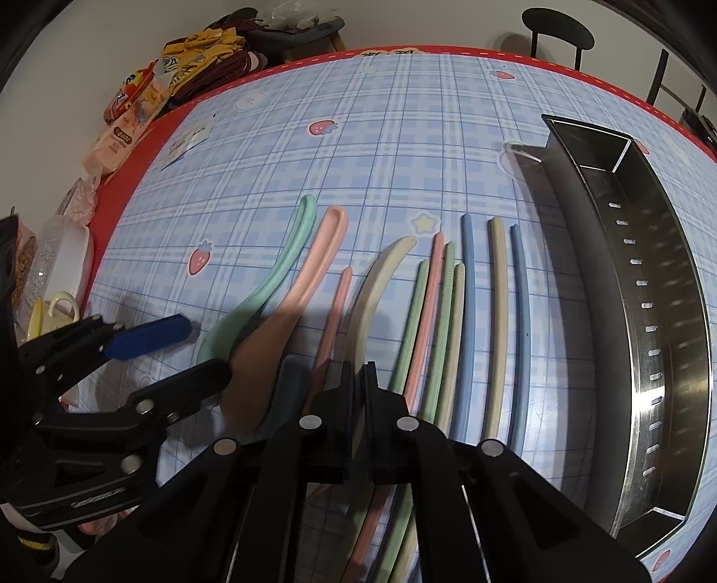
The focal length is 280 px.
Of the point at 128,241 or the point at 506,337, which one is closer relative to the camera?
the point at 506,337

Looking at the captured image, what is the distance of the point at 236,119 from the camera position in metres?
0.27

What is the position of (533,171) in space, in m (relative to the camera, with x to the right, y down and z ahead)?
(0.130, -0.093, 0.156)

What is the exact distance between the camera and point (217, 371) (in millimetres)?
116

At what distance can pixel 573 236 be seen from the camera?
13.0 cm

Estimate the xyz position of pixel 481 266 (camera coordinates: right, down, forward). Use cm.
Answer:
(7.0, -1.8, 14.4)

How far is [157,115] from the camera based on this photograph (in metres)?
0.43

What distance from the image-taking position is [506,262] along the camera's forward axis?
0.14 m

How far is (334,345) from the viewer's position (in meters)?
0.15

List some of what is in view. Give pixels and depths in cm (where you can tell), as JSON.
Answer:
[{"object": "beige spoon", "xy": [372, 287], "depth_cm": 14.6}, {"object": "white bowl", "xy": [67, 256]}, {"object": "yellow mug", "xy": [49, 310]}, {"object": "long steel utensil tray", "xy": [663, 314]}]

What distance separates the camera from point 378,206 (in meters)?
0.17

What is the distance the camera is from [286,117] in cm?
24.2

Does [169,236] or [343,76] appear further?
[343,76]

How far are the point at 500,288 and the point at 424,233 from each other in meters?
0.06

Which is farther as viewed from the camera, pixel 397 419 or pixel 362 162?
pixel 362 162

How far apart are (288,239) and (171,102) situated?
25.86 inches

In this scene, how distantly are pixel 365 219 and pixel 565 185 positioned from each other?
13.6 cm

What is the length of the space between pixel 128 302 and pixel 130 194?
22.1cm
